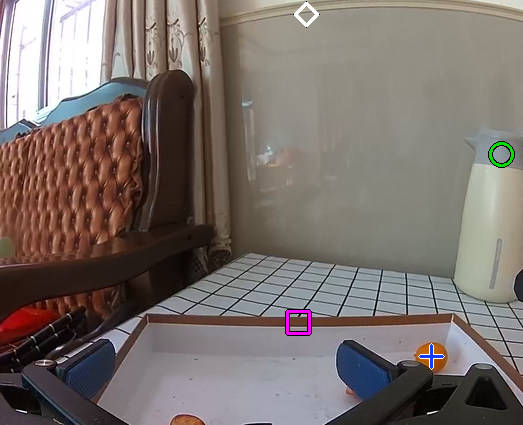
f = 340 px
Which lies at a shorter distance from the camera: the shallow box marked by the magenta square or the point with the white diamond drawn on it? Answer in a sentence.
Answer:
That's the shallow box marked by the magenta square.
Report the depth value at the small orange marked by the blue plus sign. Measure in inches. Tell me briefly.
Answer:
About 10.8 inches.
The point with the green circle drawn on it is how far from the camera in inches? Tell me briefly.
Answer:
16.8 inches from the camera.
